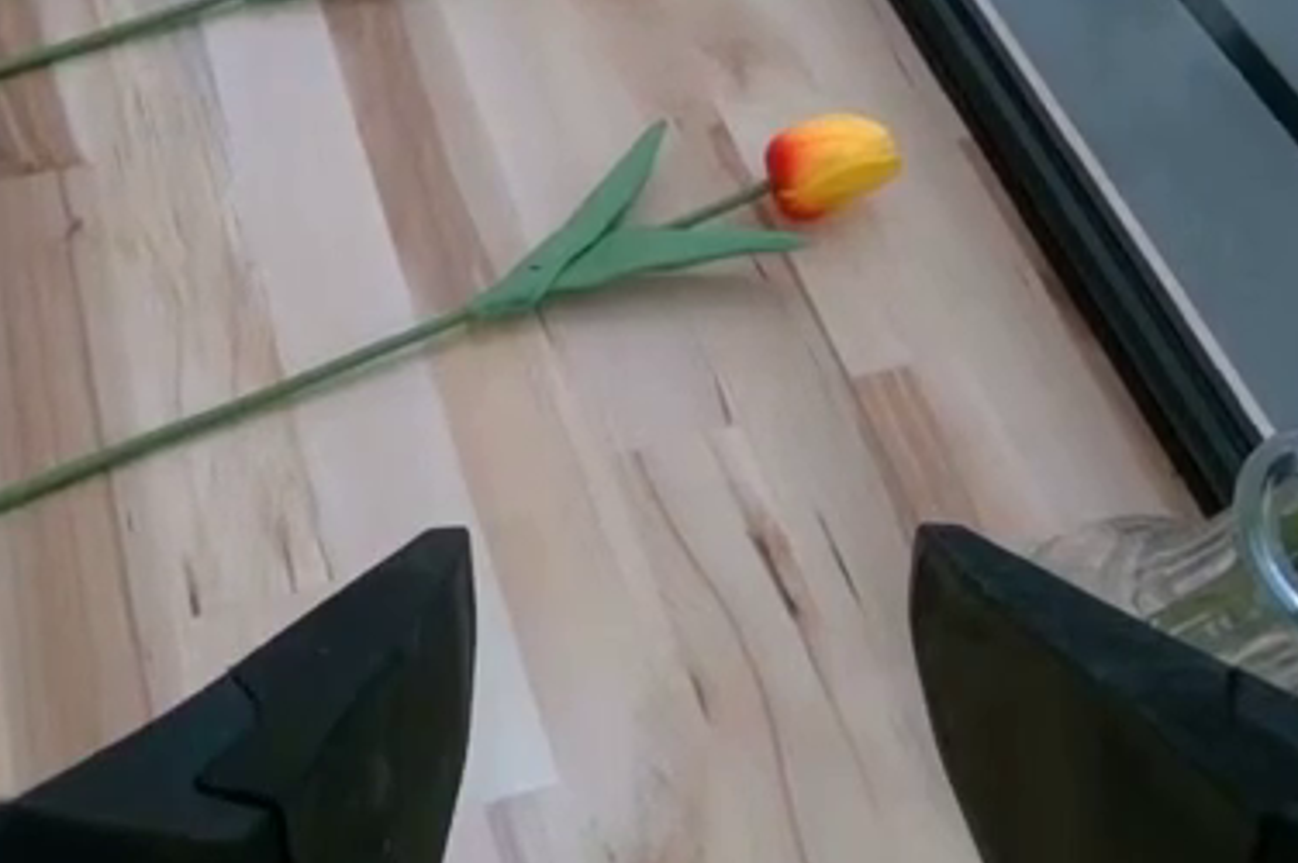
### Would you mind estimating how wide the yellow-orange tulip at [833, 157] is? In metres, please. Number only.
0.029

